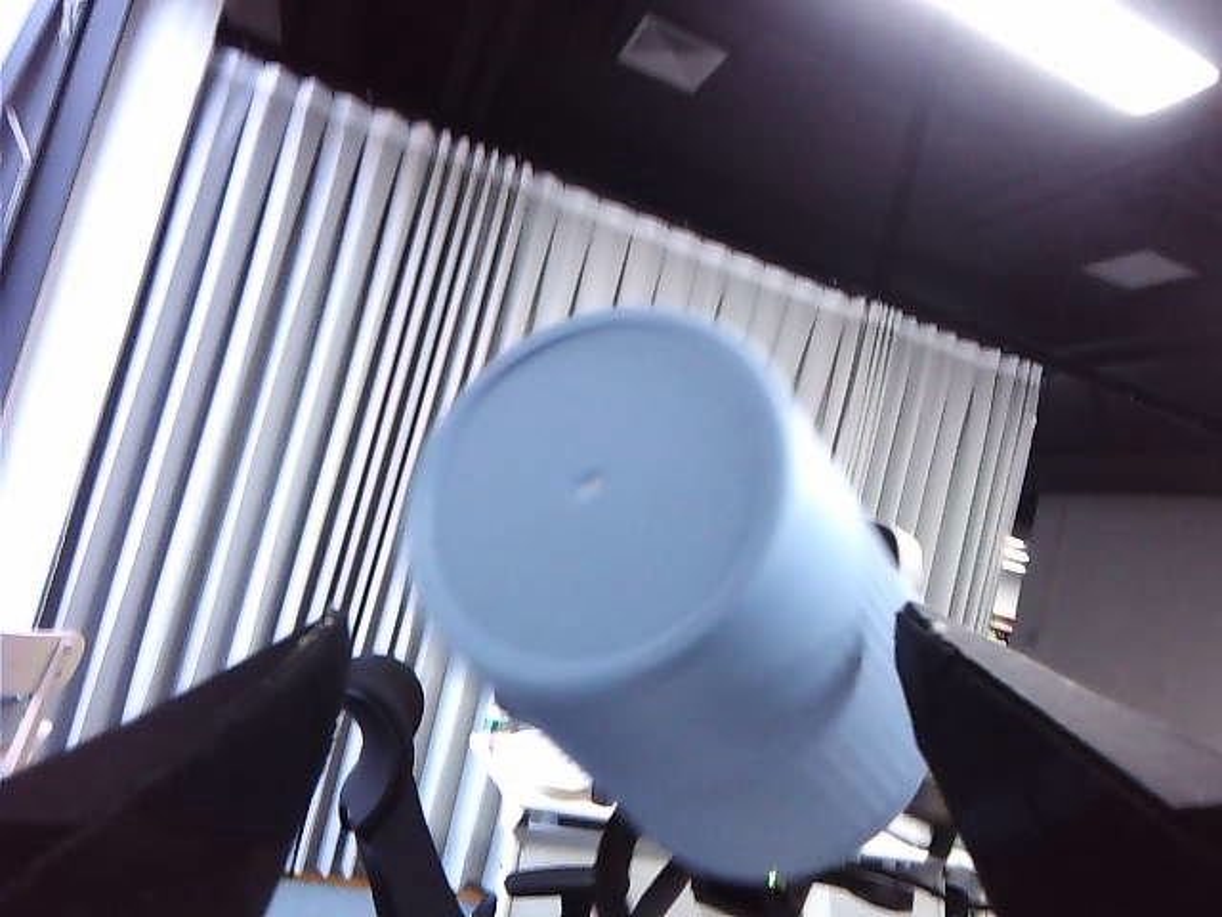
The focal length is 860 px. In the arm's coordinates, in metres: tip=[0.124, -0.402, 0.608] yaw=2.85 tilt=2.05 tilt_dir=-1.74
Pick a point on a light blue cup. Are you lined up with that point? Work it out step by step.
Light blue cup: pixel (650, 591)
Where the gripper would land, going straight down: (596, 766)
Error right in the image: about 0.001 m
Error up in the image: about -0.021 m (measured in the arm's xy plane; from this camera angle, the point appears above the landing spot)
Image right, in the arm's axes = (cos(yaw), sin(yaw)) = (cos(2.85), sin(2.85)) = (-0.958, 0.287)
Image up, in the arm's axes = (-sin(yaw), cos(yaw)) = (-0.287, -0.958)
Move = error right * image right + error up * image up = 0.001 * (-0.958, 0.287) + (-0.021) * (-0.287, -0.958) = (0.005, 0.020) m
Target = tip + move = (0.124, -0.402) + (0.005, 0.020) = (0.129, -0.382) m
Distance to move = sqrt(0.005^2 + 0.020^2) = 0.021 m
Lined up (within 0.02 m)? 0.021 >= 0.02, so no
